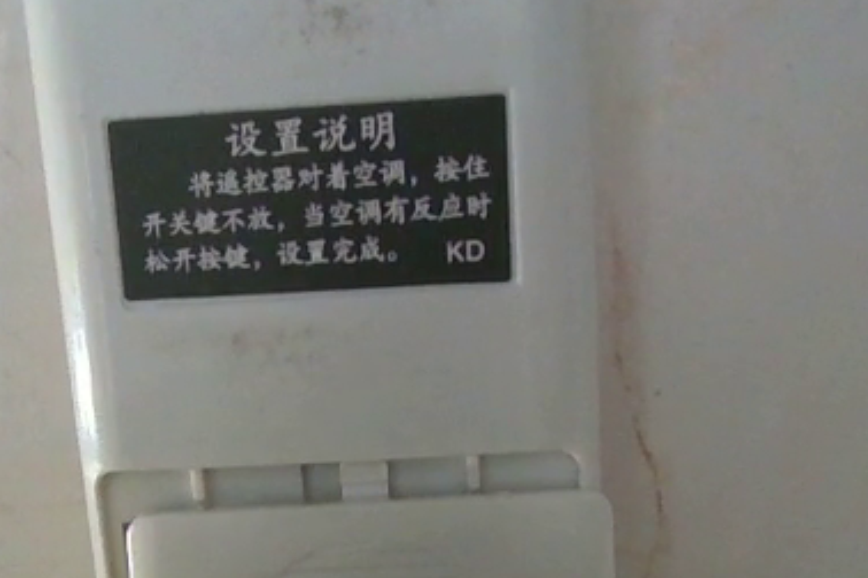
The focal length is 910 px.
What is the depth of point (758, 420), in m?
0.103
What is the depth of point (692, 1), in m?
0.095
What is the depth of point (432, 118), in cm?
8.2
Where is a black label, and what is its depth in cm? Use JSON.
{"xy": [324, 198], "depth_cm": 8.3}
